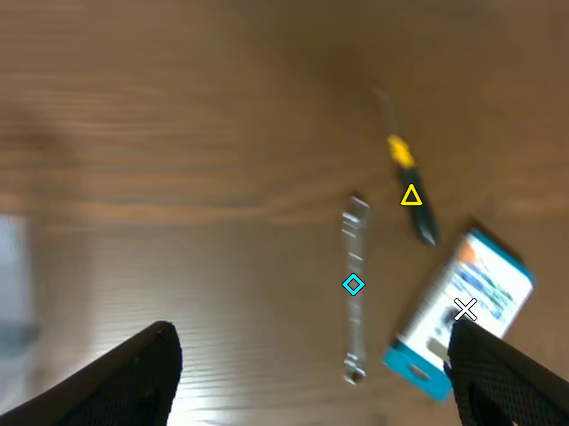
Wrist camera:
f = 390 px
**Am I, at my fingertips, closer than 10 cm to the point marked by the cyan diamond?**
No

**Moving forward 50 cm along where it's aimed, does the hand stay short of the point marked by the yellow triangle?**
No

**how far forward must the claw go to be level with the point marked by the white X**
~20.8 cm

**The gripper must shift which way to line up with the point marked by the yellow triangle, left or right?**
Right

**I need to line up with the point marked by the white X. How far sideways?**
14.1 cm right

